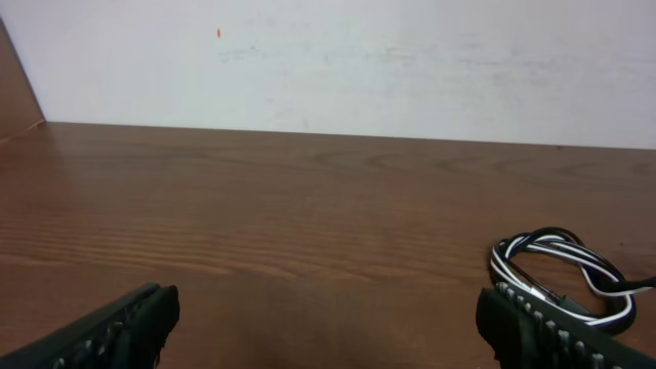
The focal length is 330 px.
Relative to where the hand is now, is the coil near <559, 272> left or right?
right
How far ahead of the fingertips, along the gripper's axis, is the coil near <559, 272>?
0.194m
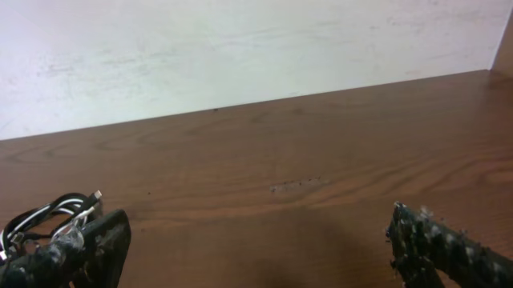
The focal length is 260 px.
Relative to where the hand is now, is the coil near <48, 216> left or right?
left
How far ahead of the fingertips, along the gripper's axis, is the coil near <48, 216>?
0.215m
